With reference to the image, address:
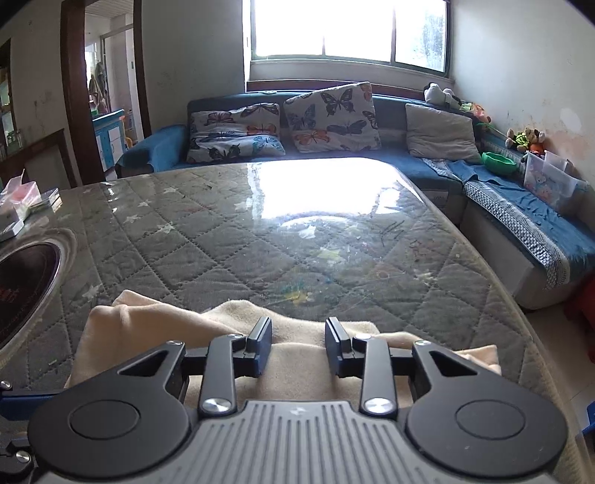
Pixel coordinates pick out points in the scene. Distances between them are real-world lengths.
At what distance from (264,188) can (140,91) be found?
2.028 metres

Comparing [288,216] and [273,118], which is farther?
[273,118]

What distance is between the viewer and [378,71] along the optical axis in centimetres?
211.4

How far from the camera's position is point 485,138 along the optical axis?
170.5 cm

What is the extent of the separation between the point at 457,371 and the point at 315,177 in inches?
14.87

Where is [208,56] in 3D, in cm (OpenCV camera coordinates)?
(-63.7, -144.0, 150.4)

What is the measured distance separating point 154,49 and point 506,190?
8.294 feet

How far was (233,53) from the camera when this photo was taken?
5.007 feet

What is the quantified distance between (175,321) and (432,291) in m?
0.195

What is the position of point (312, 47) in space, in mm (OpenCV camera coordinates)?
(137, -2007, 2070)

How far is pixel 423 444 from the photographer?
0.041m

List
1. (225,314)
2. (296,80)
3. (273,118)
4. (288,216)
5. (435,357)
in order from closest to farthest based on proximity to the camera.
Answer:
(435,357) < (225,314) < (288,216) < (273,118) < (296,80)

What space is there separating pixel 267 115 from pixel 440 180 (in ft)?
3.740

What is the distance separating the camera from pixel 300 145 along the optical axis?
1.632 meters

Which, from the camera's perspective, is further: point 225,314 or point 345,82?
point 345,82

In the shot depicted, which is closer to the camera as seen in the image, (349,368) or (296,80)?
(349,368)

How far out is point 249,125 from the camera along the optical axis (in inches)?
63.40

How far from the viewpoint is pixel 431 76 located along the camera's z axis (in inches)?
83.62

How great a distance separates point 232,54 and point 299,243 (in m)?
1.964

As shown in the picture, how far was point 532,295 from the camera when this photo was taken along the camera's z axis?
909 millimetres

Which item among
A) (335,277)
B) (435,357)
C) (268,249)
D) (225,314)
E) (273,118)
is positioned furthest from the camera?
(273,118)

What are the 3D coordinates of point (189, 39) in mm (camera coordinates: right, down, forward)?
(-775, -1562, 1397)

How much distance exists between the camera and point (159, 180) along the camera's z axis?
432 millimetres
